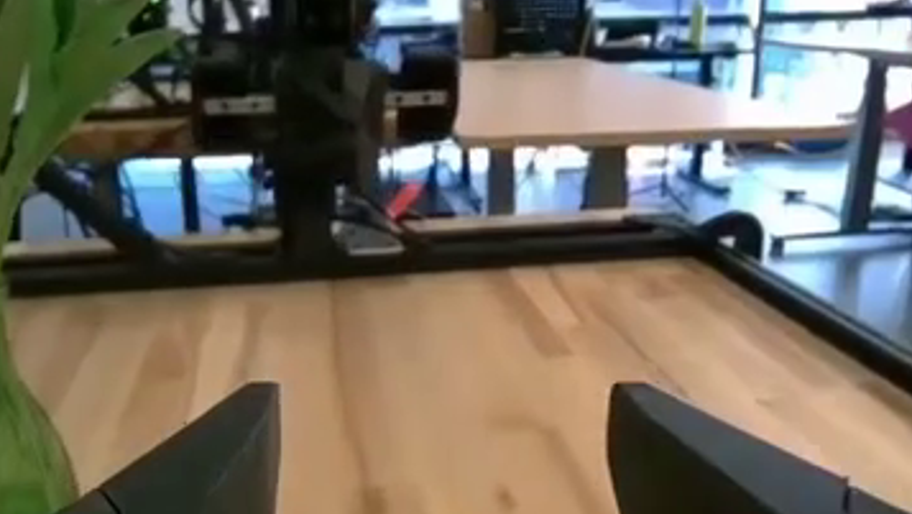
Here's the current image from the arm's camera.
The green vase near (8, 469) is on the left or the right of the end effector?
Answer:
left
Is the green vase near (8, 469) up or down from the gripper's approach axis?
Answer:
down
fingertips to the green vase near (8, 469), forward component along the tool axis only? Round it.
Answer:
0.24 meters
